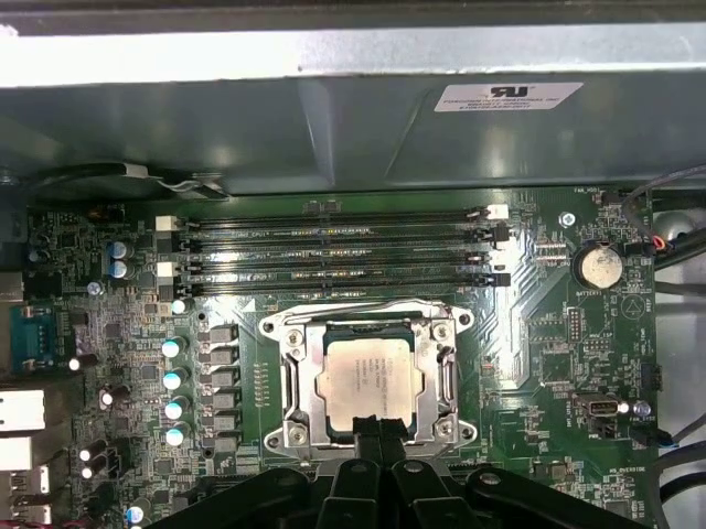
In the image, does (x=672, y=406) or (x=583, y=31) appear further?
(x=672, y=406)

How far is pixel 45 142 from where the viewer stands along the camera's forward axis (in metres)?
0.129

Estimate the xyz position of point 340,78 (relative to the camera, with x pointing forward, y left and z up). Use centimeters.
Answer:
(6.3, 0.2, 2.8)

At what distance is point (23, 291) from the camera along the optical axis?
18.6 centimetres

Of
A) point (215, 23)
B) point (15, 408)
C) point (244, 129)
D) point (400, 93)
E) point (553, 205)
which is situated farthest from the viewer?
point (553, 205)

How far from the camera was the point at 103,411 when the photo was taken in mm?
212

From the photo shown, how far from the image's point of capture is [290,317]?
0.208 metres

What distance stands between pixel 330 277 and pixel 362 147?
85 mm

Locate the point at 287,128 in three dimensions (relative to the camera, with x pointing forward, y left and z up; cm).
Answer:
(12.7, 1.9, 4.1)

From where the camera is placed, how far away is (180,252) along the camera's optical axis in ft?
0.654

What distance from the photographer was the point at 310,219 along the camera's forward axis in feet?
0.694

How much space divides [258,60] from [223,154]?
0.326ft

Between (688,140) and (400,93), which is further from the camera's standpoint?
(688,140)

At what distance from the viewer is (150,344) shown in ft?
0.695

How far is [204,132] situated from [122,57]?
7.1 cm

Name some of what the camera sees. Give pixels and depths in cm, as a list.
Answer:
- cpu (370, 378): 20.6 cm
- motherboard (552, 365): 21.6 cm

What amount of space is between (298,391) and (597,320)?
152 mm

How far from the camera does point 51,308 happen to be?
8.27 inches
